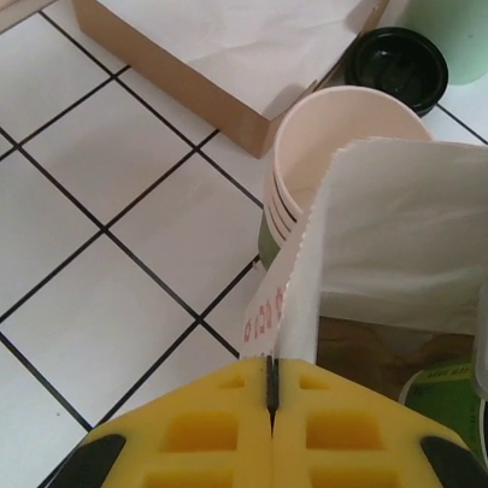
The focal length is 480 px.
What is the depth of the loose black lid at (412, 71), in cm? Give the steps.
Physical size ~ 9.1 cm
Endpoints: (352, 45), (446, 86)
Size in pixels = sqrt((446 - 352)**2 + (86 - 45)**2) = 103 px
Depth = focal length * physical size / size in pixels = 480 * 9.1 / 103 = 42.4 cm
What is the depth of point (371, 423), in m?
0.070
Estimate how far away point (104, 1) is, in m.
0.393
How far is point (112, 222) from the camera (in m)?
0.365
